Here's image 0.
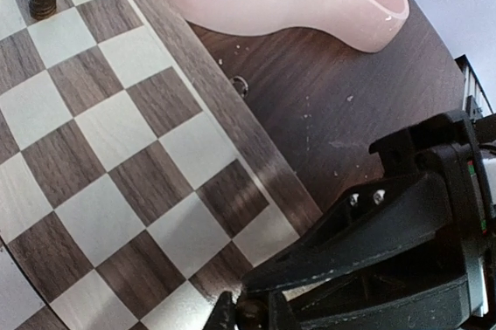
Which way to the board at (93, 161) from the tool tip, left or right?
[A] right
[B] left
B
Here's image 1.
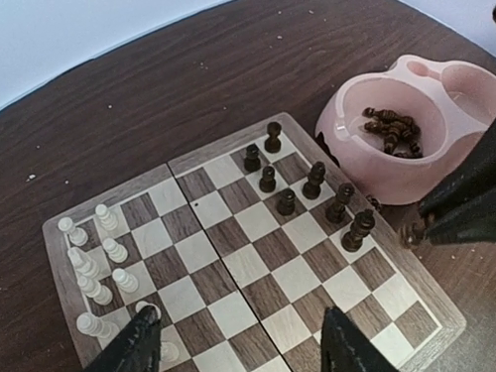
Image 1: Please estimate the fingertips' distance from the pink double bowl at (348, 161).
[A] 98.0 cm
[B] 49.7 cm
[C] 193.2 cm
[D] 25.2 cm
D
